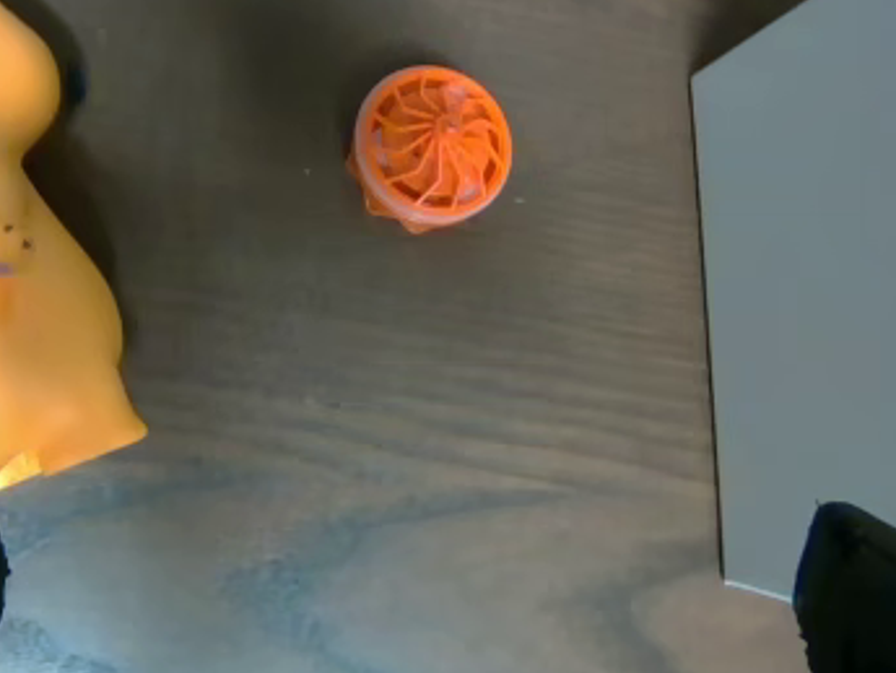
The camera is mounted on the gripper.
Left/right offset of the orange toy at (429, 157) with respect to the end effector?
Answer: I'd say 0.5 in right.
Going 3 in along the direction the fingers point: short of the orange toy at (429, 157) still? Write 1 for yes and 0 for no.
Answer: 1
